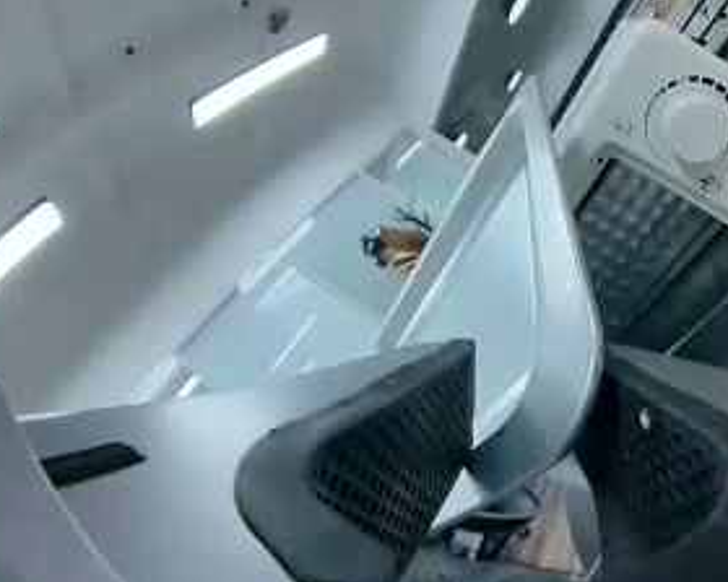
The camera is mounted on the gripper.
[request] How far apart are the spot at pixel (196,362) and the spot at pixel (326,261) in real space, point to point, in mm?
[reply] Around 1272 mm.
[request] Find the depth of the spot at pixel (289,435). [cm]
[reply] Around 8.0 cm.
